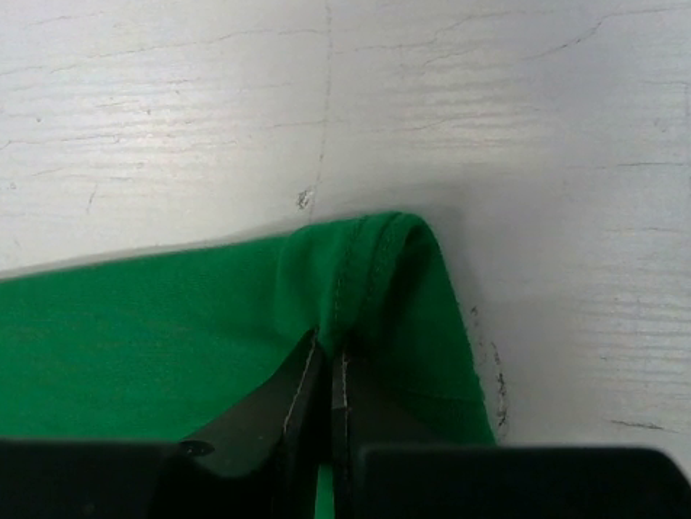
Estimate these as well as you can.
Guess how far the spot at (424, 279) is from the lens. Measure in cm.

I'd say 13.4 centimetres.

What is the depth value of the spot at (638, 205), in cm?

It's about 11.8 centimetres away.

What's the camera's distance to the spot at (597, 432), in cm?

Its depth is about 13.4 centimetres.

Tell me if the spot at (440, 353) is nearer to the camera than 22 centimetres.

Yep.

